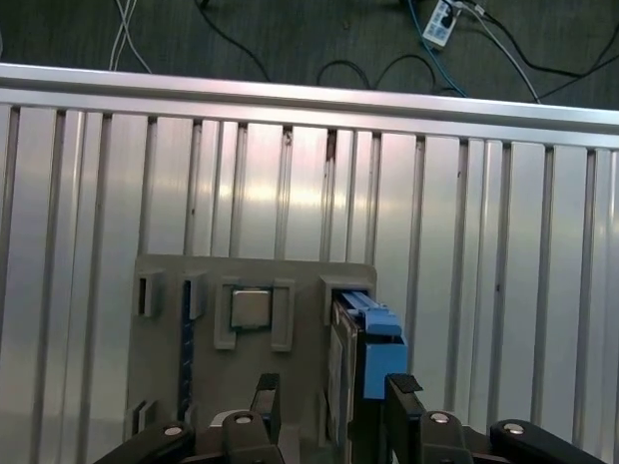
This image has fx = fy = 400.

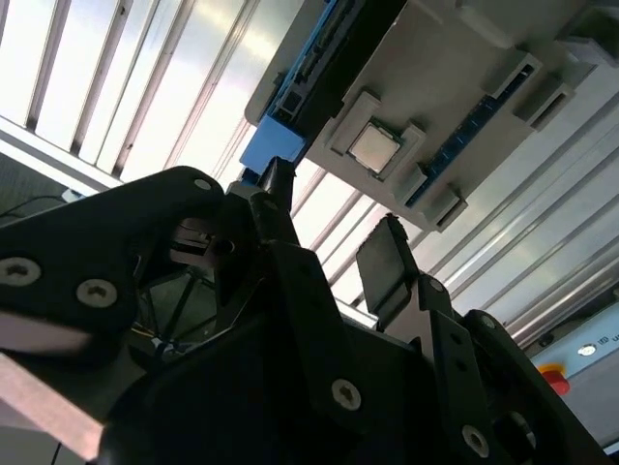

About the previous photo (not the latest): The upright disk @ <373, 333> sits 190 millimetres from the camera.
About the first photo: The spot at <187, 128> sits 352 millimetres from the camera.
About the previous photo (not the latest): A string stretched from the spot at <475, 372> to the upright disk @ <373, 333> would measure 214 millimetres.
